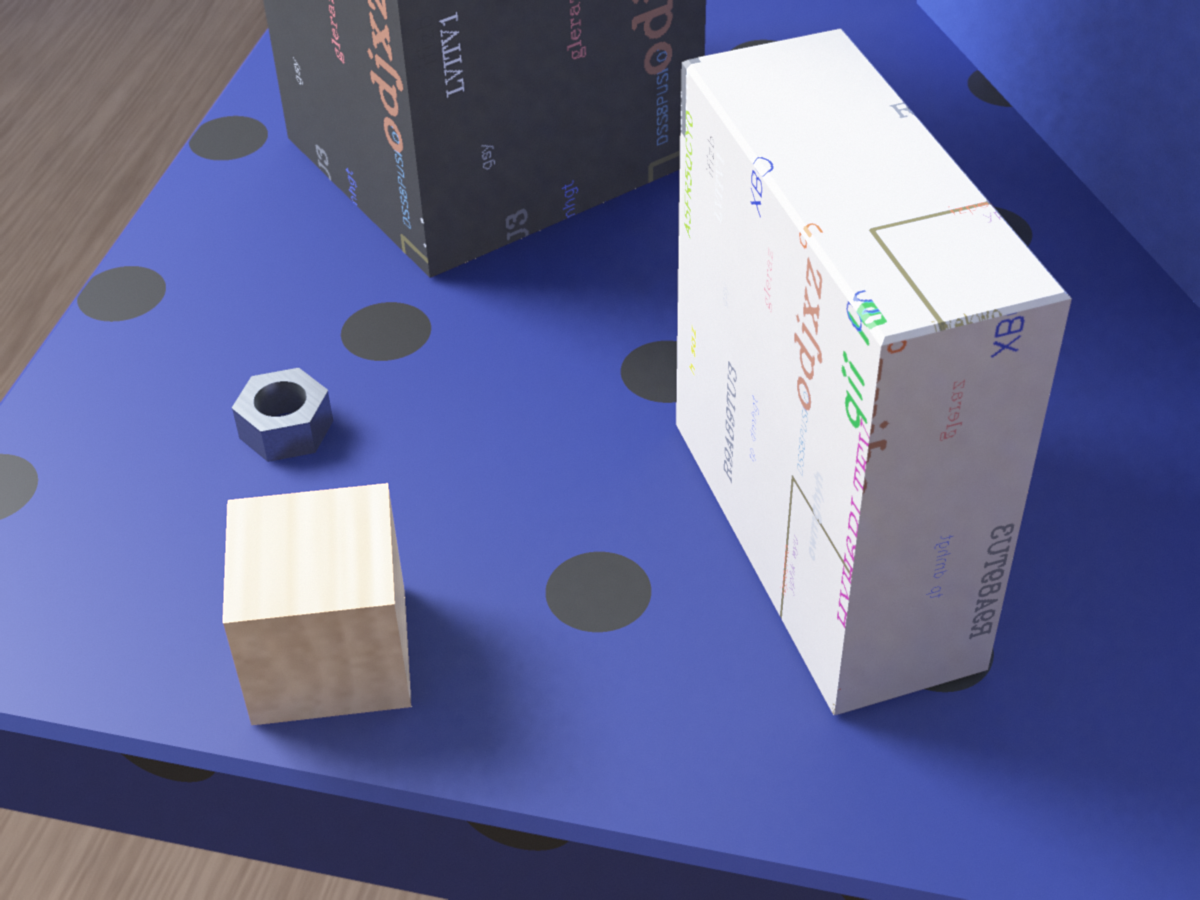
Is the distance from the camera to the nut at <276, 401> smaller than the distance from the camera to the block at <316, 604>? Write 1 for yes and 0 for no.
0

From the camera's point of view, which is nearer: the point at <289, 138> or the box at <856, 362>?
The box at <856, 362>.

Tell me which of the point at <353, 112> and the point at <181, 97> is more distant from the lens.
The point at <181, 97>.

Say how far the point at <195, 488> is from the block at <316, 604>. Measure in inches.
About 2.6 in.

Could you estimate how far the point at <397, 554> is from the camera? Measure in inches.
About 11.4 in.

